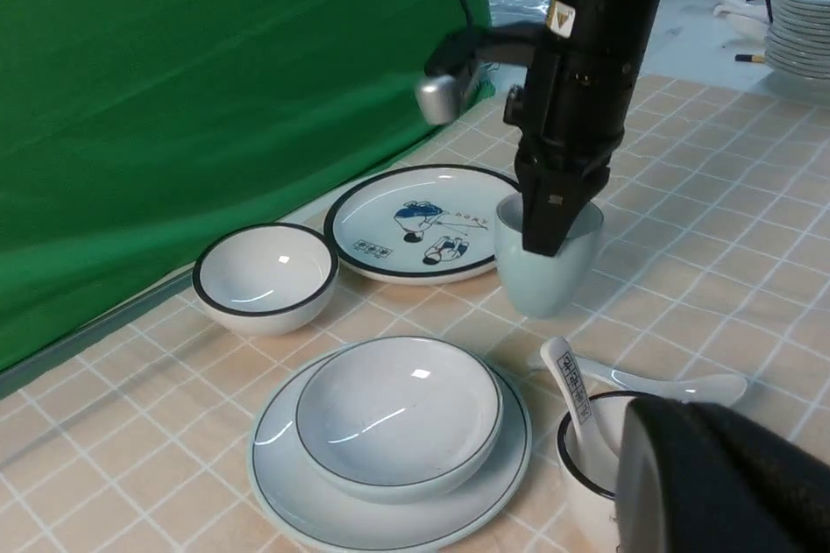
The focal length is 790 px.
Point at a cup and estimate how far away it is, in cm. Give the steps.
Position in the image: (540, 278)
Edges: (495, 251), (592, 264)
Apparent size = √((592 − 495)² + (264 − 251)²) = 98 px
Actual size ≈ 6.5 cm
Distance = focal length × actual size ÷ apparent size = 790 × 6.5 ÷ 98 = 52.4 cm
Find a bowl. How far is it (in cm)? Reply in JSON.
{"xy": [400, 405], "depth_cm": 54.1}
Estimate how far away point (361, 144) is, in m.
0.834
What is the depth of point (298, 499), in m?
0.476
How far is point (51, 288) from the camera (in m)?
0.644
